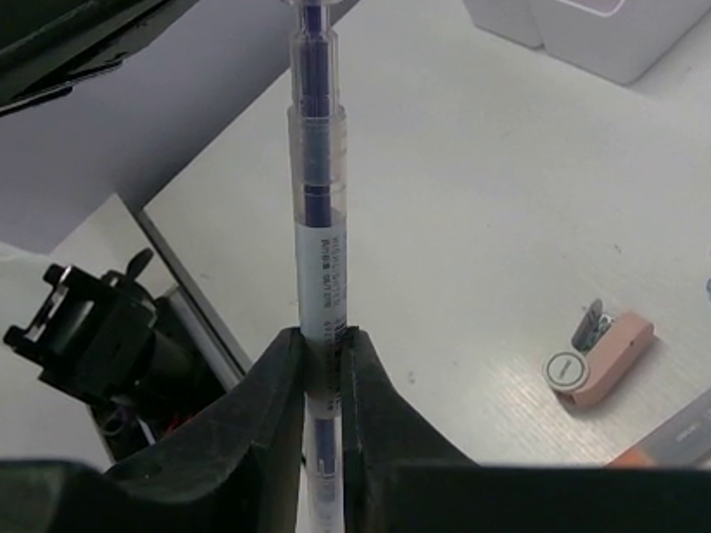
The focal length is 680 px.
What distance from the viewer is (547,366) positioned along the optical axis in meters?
0.394

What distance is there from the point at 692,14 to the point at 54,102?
574 millimetres

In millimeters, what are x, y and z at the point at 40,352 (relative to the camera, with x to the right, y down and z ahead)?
(-200, 55, 427)

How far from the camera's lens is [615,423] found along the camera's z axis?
0.386 m

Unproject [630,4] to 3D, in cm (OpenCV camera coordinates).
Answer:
(18.5, -17.7, 45.2)

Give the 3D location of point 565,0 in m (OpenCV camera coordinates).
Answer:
(0.151, -0.191, 0.484)

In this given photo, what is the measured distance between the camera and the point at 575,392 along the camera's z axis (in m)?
0.381

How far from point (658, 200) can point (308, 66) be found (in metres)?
0.390

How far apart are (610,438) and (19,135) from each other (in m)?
0.599

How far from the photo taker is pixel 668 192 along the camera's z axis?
1.461ft

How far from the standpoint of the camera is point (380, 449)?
3.26 inches

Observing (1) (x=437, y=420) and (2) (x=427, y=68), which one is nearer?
(1) (x=437, y=420)

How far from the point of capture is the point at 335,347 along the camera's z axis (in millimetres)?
138

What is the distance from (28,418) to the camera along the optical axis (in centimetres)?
62.6

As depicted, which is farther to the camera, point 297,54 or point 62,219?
point 62,219

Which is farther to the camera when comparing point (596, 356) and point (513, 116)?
point (513, 116)

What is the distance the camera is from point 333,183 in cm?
12.5

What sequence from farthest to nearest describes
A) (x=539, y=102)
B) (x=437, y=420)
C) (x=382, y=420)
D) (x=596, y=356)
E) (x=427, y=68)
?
(x=427, y=68)
(x=539, y=102)
(x=437, y=420)
(x=596, y=356)
(x=382, y=420)

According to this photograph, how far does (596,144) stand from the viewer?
19.42 inches

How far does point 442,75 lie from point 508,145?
0.390ft

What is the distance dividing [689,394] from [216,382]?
0.336 m

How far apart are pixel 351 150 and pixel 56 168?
0.319 m

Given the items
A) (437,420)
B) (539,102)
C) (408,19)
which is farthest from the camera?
(408,19)
